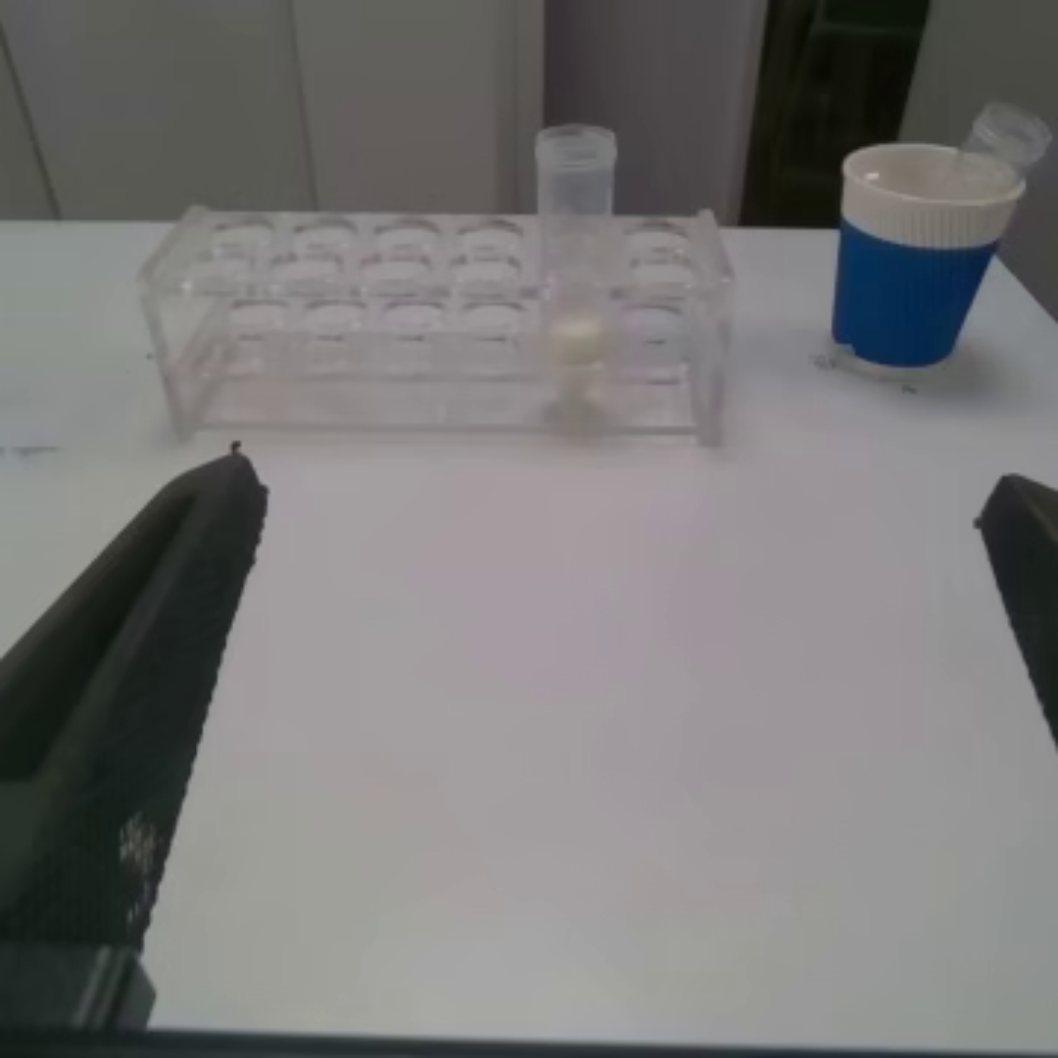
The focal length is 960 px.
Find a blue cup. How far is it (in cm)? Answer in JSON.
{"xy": [933, 195], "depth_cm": 43.6}
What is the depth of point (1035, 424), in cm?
42.9
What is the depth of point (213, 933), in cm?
24.5
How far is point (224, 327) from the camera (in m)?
0.41
